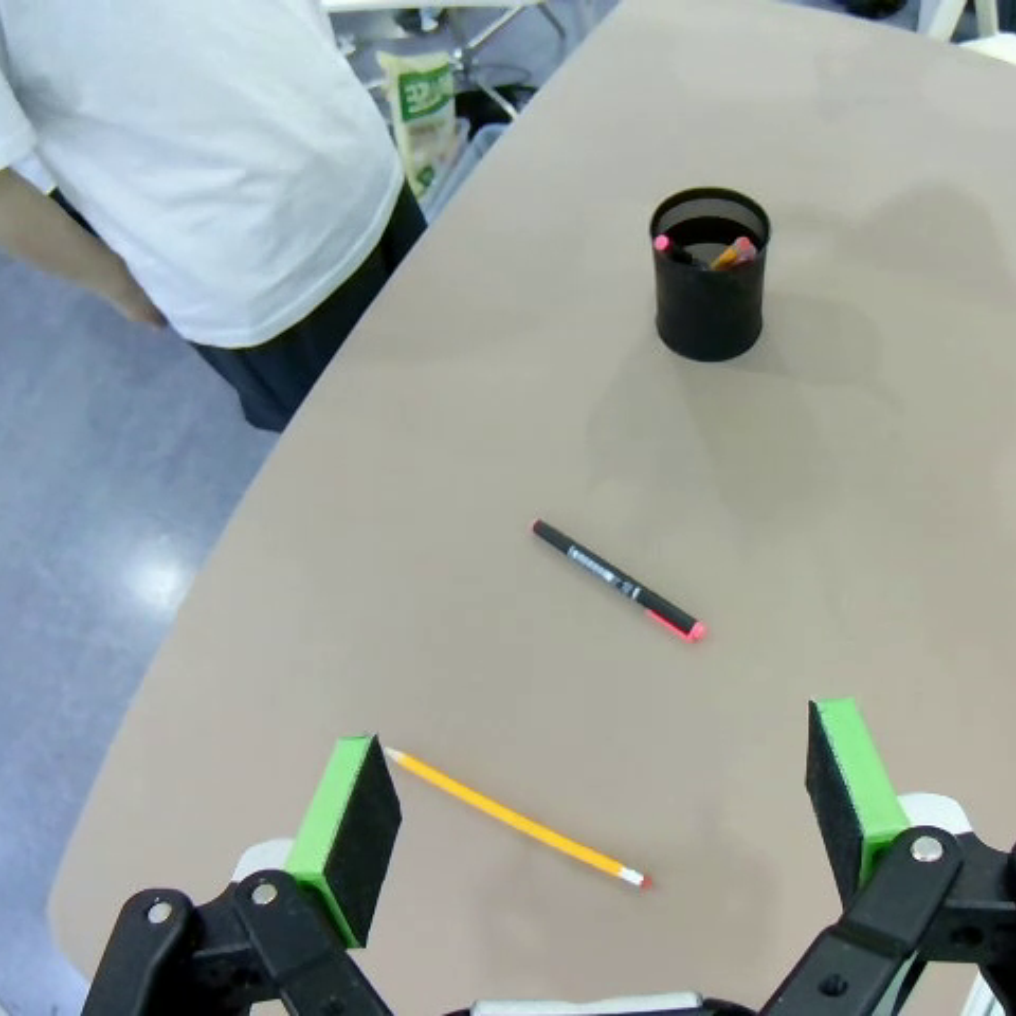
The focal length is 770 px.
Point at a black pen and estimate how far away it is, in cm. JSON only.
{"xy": [619, 578], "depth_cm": 48.9}
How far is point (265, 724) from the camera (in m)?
0.48
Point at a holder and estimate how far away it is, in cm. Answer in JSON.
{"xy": [712, 278], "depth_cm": 48.1}
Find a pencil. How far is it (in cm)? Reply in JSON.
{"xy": [515, 818], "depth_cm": 43.6}
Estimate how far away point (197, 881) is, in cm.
44.0
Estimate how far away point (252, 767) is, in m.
0.47
